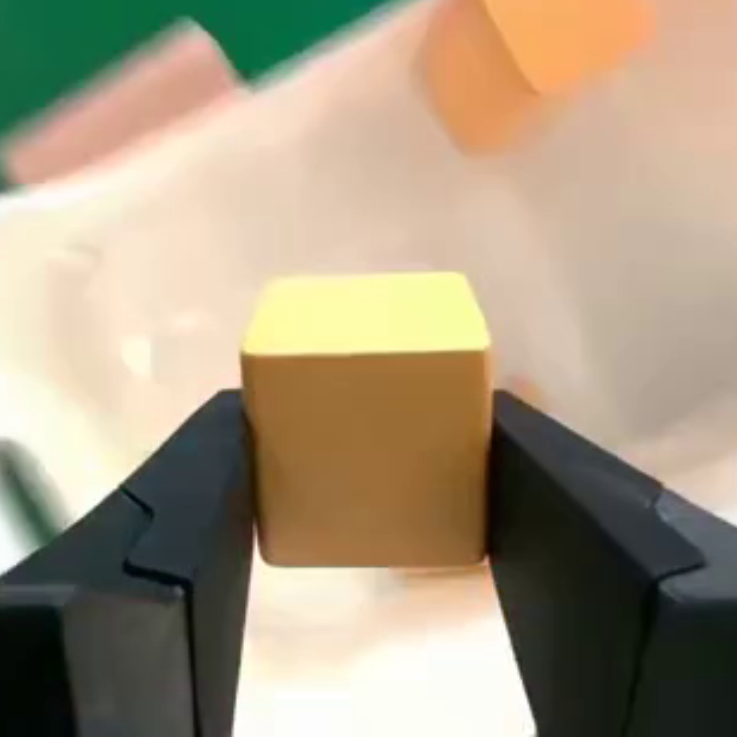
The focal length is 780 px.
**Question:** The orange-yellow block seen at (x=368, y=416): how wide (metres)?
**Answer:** 0.028 metres

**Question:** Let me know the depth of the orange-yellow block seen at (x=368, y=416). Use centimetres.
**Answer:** 9.1 centimetres

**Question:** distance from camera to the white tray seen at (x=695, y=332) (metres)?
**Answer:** 0.225 metres

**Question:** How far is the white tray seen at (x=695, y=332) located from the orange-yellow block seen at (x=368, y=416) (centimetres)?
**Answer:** 17.1 centimetres

